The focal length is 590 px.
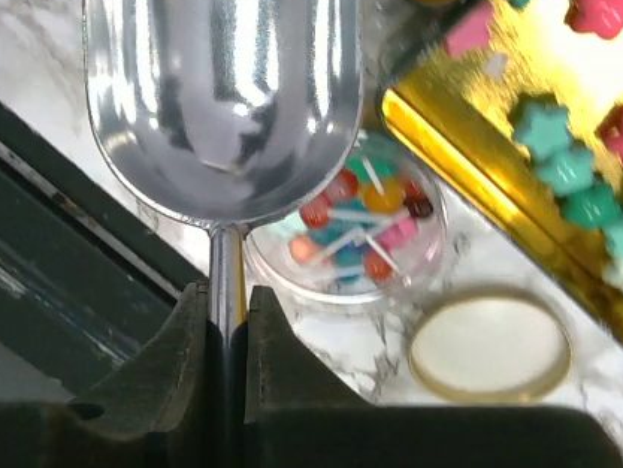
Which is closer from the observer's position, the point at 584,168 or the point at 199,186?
the point at 199,186

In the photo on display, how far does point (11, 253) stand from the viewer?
34.3 centimetres

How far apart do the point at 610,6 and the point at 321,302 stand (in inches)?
7.77

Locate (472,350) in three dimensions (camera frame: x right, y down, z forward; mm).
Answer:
(91, 66, 345)

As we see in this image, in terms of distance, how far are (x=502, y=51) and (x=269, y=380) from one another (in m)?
0.202

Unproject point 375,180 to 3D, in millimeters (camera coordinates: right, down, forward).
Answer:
(24, -21, 230)

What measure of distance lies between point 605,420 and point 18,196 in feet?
1.207

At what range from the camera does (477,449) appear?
1.31 inches

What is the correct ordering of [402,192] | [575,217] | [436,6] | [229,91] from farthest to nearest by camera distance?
[575,217] → [402,192] → [436,6] → [229,91]

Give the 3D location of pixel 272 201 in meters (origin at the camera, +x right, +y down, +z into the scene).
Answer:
(-0.008, -0.007, 0.117)

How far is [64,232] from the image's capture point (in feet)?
1.081

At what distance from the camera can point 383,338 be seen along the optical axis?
348 millimetres

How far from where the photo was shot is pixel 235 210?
0.382ft

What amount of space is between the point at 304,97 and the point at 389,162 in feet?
0.395

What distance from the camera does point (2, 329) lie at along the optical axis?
38.1cm

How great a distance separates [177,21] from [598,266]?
0.244 meters

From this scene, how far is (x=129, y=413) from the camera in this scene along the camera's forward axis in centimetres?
7.0

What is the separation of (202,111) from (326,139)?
2.5cm

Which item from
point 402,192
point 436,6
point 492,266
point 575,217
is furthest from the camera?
point 492,266

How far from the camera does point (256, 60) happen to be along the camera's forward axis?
0.370 feet

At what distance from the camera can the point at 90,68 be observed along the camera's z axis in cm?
11.6

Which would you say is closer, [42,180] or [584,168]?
[584,168]
